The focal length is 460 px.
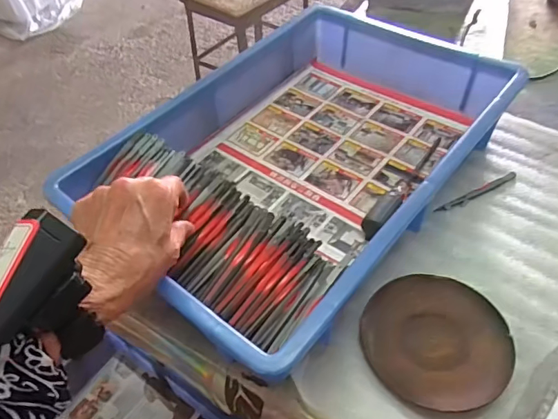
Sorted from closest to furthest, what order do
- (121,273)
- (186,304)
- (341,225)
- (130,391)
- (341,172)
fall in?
(121,273) → (186,304) → (341,225) → (341,172) → (130,391)

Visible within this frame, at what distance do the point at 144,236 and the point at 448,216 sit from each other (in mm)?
308

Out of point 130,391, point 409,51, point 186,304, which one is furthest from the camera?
point 130,391

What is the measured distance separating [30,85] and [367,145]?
1535 mm

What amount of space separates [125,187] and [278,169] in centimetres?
23.5

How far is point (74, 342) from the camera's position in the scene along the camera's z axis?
267 mm

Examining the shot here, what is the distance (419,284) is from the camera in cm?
40.8

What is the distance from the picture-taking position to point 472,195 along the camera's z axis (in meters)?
0.48

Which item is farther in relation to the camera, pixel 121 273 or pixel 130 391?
pixel 130 391

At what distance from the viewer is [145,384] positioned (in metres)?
0.65

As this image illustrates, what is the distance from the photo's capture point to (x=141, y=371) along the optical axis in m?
0.67

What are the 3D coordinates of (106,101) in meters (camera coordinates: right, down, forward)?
(-0.599, -0.375, 1.572)

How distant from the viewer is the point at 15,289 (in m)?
0.23

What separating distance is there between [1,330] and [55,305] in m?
0.03

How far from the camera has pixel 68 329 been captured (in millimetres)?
261

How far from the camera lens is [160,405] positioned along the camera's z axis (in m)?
0.63

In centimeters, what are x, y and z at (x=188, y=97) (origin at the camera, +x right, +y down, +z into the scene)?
(-9.8, -12.1, 49.6)

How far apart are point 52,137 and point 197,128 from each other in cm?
110.7

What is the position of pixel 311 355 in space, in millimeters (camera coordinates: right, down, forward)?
(26, 120, 371)

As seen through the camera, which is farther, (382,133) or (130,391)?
(130,391)

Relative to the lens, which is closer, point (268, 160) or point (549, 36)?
point (268, 160)

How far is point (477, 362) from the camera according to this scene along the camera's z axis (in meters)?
0.36

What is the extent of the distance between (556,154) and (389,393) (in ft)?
1.14
